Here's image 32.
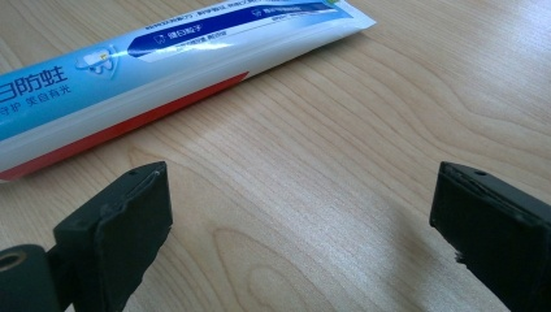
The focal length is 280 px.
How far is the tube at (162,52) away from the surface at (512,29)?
roughly 7.5 in
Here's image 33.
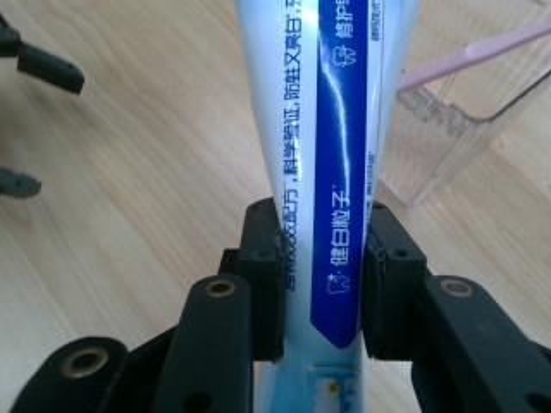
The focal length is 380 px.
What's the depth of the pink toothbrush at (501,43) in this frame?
I'd estimate 7.2 in.
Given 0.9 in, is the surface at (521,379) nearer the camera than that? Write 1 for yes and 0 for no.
0
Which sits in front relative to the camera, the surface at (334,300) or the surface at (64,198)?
The closer one is the surface at (334,300).
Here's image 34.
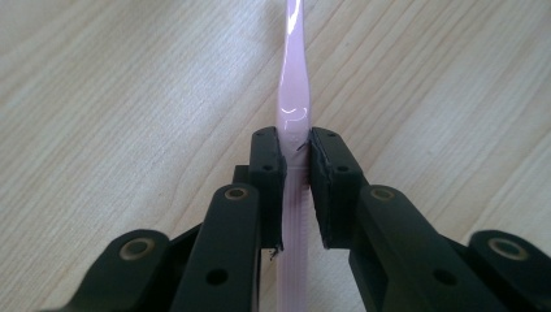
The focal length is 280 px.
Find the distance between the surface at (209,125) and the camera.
Approximately 5.5 in.
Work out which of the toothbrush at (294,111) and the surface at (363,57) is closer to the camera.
The toothbrush at (294,111) is closer.
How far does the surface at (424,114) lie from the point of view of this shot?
That's 5.9 in.
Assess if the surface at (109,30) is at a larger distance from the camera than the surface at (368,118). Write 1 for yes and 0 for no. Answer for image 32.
1
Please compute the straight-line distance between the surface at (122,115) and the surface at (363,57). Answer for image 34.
4.9 in or so.
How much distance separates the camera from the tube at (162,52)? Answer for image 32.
Approximately 4.6 in.
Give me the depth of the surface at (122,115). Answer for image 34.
About 5.4 in from the camera.
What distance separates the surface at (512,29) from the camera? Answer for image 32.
6.3 in, roughly.
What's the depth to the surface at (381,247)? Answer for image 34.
Close to 2.5 in.
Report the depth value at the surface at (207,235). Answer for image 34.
The surface at (207,235) sits about 2.4 in away.
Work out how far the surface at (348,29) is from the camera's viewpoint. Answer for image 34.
I'd estimate 5.6 in.
